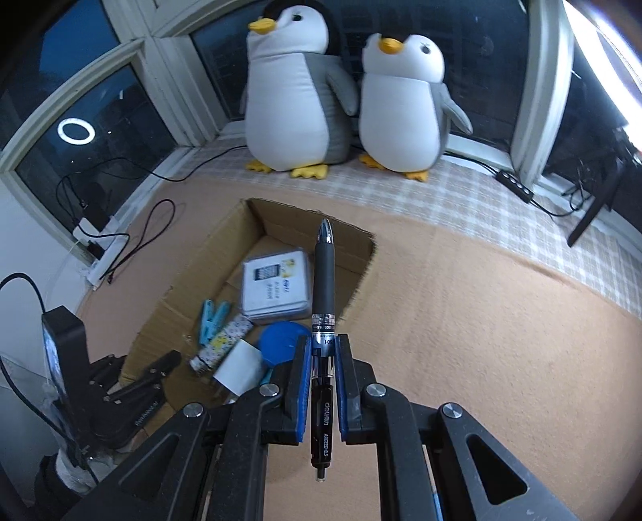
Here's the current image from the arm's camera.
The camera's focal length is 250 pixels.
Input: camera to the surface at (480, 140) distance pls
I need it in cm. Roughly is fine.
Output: 31 centimetres
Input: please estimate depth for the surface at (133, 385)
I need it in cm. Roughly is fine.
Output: 17 centimetres
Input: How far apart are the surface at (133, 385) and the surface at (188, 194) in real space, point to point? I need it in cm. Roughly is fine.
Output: 38 centimetres
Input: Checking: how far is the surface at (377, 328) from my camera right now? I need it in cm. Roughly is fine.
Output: 23 centimetres
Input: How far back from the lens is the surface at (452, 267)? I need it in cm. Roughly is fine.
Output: 24 centimetres
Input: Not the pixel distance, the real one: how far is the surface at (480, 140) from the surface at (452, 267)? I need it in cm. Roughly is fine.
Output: 27 centimetres
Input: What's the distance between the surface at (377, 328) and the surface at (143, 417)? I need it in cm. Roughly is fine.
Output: 23 centimetres
